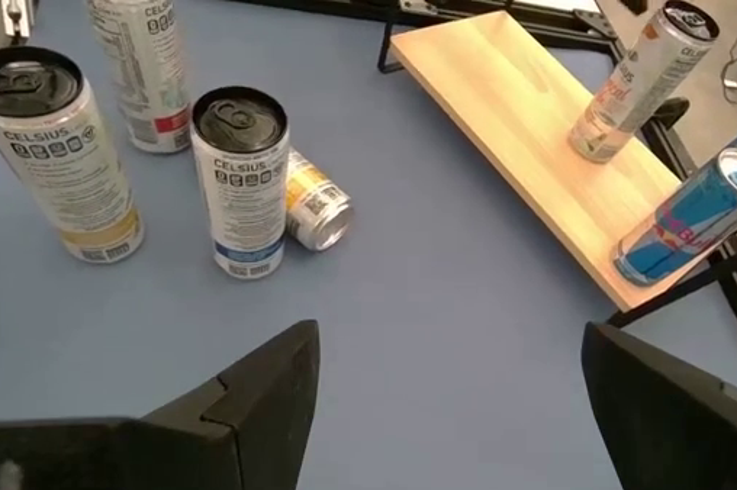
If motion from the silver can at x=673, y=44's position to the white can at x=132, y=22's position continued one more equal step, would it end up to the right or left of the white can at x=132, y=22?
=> left
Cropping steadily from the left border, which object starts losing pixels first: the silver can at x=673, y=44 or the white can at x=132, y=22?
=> the white can
